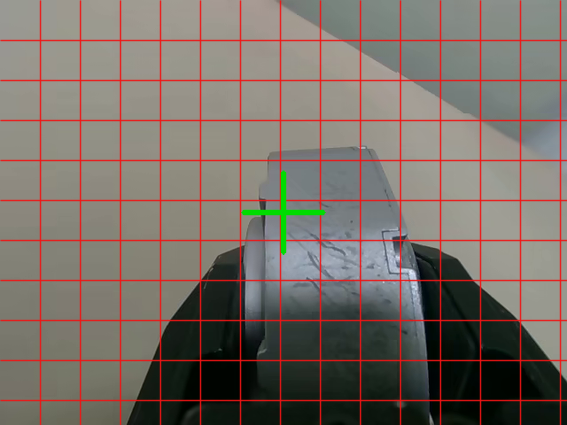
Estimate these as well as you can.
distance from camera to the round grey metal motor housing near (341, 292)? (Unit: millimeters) Approximately 67 millimetres
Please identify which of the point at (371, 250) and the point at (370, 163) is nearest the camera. The point at (371, 250)
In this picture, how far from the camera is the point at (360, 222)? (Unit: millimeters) Approximately 77 millimetres
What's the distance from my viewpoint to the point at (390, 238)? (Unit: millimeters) Approximately 74 millimetres
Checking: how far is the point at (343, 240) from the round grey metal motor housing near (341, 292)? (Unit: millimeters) Approximately 12 millimetres
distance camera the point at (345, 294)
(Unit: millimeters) Approximately 67 millimetres
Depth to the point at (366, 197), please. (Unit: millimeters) Approximately 83 millimetres
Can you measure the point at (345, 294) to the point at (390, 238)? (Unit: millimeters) Approximately 16 millimetres
